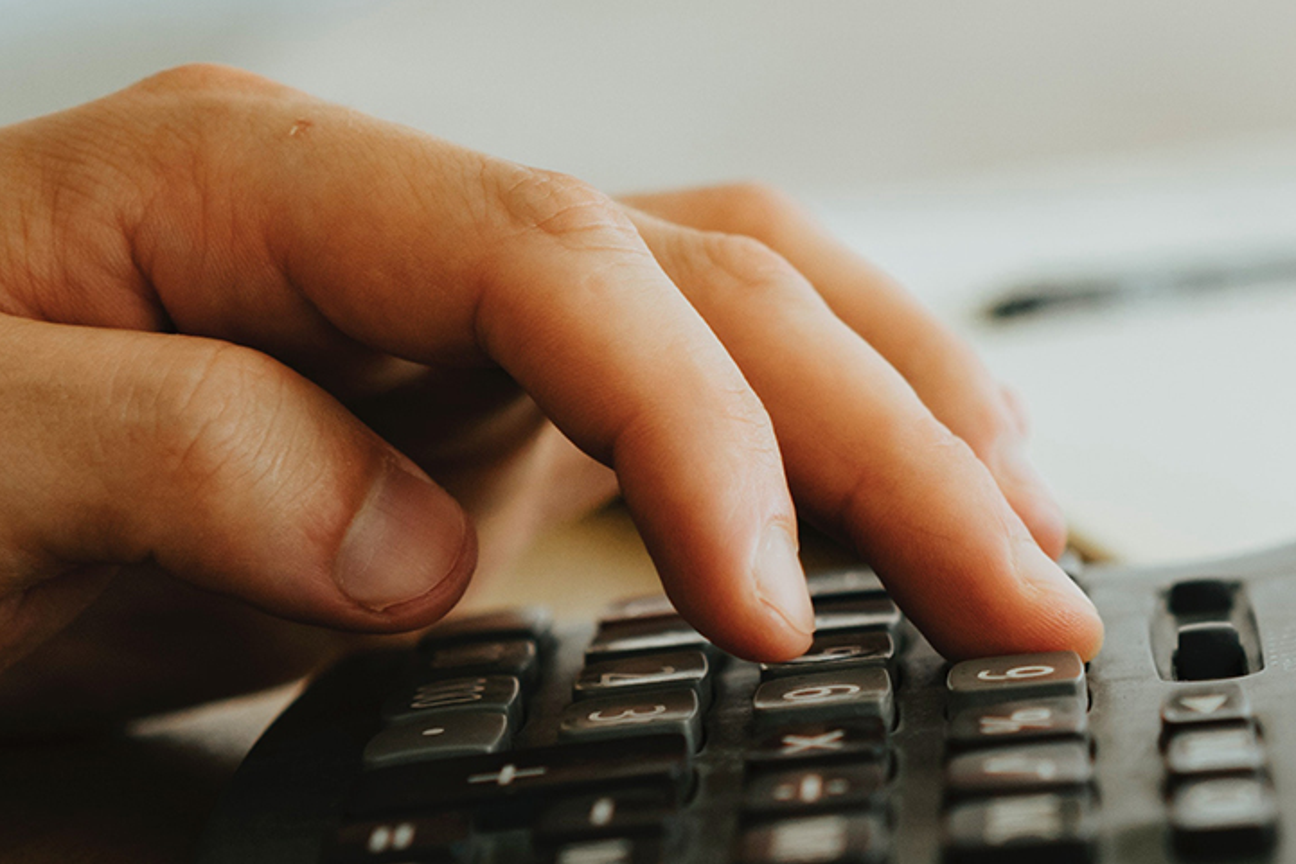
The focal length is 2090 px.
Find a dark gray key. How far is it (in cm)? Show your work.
Pixel: (523, 775)
Opposite edges: (351, 796), (683, 757)
Apparent size = √((683 − 351)² + (796 − 757)²) = 334 px
Physical size ≈ 3.4 cm
Distance from the camera = focal length × physical size / apparent size = 2090 × 3.4 / 334 = 21.3 cm
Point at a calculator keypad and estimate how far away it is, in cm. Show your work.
Pixel: (757, 793)
Opposite edges: (349, 802), (1264, 748)
Apparent size = √((1264 − 349)² + (802 − 748)²) = 917 px
Physical size ≈ 9.0 cm
Distance from the camera = focal length × physical size / apparent size = 2090 × 9.0 / 917 = 20.5 cm
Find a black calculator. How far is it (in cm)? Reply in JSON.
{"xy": [1109, 789], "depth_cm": 19.6}
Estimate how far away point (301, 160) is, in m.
0.25
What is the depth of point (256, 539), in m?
0.23
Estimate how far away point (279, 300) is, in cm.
25.2
